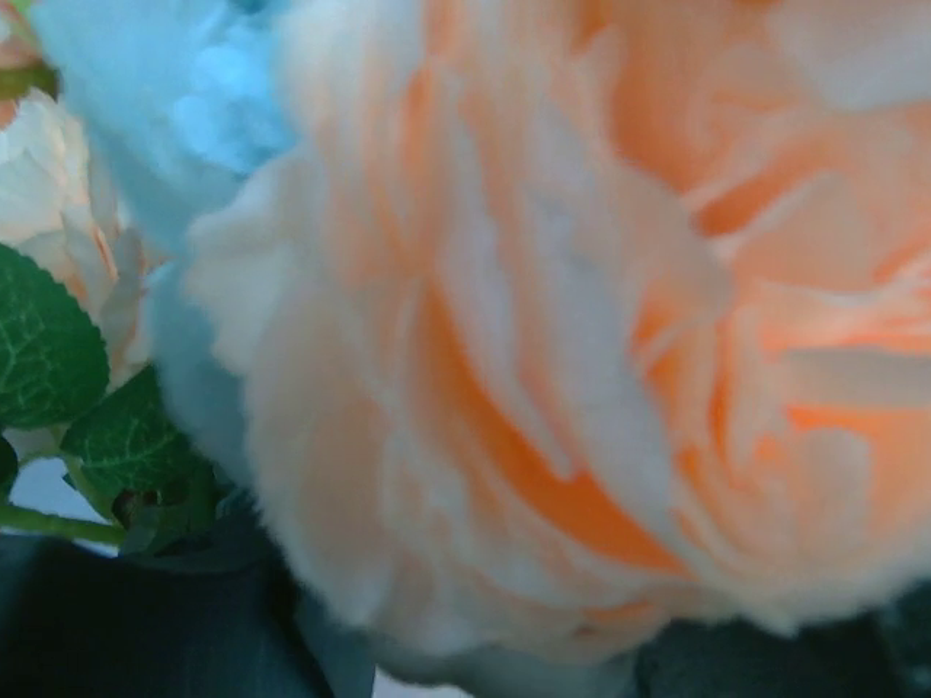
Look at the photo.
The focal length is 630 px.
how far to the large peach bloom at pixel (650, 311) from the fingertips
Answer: 10.0 centimetres.
